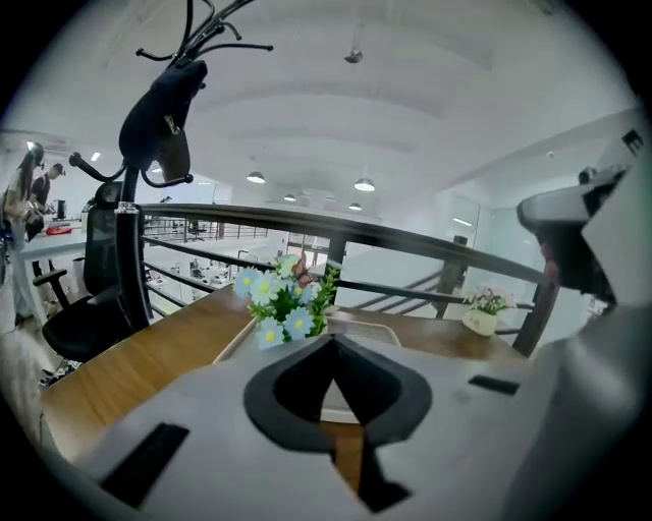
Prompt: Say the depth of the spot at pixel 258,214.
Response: It's roughly 0.546 m from the lens.

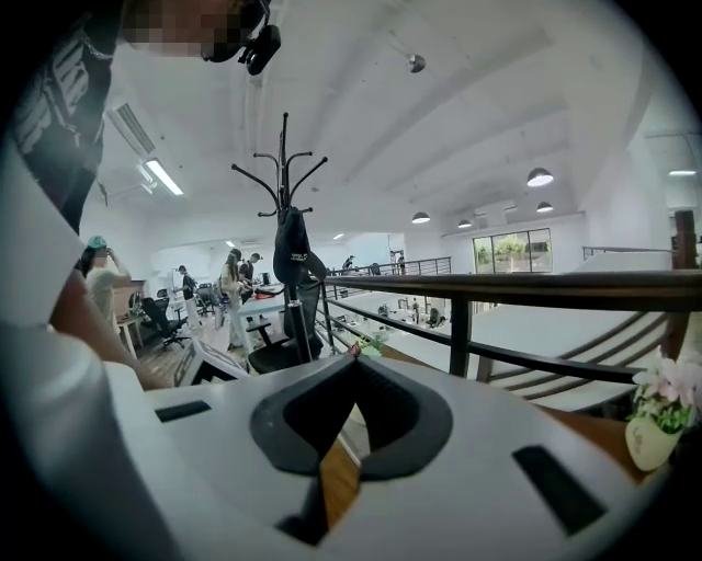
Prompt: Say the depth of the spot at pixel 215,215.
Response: It's roughly 3.227 m from the lens.

